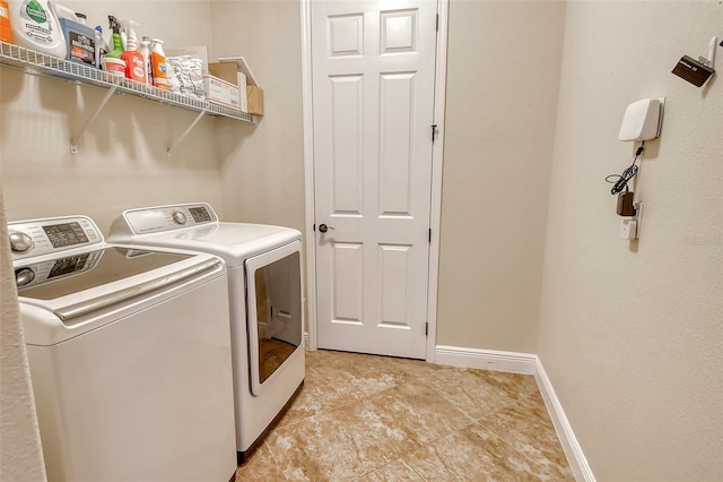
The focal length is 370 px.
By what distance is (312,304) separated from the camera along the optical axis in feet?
8.81

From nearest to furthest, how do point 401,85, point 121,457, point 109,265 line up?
point 121,457 < point 109,265 < point 401,85

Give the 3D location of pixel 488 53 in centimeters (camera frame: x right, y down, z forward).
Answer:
(74, -109, 219)

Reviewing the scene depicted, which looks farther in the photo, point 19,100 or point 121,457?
point 19,100

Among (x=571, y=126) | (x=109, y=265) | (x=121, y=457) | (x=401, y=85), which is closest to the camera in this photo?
(x=121, y=457)

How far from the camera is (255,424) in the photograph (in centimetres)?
171

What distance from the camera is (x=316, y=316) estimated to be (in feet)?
8.90

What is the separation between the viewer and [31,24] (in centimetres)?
123

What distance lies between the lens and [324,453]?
5.75 ft

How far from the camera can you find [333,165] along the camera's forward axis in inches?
98.8

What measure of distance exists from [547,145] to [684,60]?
1338mm

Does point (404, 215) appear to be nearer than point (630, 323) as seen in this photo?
No

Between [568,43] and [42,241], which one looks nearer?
[42,241]

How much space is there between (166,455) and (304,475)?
2.19 feet

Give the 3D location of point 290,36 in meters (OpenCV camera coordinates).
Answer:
(-0.46, -1.33, 2.44)

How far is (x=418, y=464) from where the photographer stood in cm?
169

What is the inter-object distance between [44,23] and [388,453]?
2156 millimetres

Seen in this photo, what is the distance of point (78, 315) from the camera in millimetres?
917

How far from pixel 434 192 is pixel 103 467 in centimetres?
202

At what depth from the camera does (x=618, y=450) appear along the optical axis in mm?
1245

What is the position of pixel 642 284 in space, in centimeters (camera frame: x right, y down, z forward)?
(86, 13, 114)

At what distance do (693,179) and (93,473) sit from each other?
168cm

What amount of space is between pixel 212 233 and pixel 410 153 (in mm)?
1283
